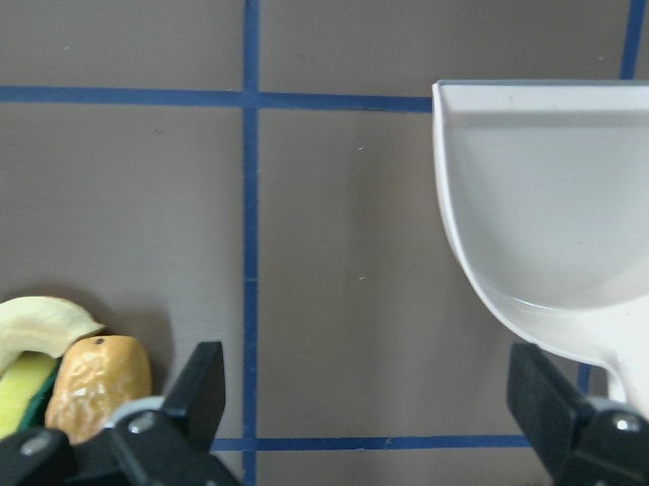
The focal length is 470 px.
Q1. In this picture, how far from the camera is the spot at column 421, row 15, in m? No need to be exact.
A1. 0.30 m

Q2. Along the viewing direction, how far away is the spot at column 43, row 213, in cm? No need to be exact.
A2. 30 cm

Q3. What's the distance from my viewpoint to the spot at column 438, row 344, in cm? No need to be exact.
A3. 33 cm

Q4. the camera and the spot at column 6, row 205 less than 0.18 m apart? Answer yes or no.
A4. no

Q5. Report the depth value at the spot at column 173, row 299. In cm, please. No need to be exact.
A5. 31 cm

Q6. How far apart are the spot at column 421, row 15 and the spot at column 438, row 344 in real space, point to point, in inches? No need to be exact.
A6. 9 in

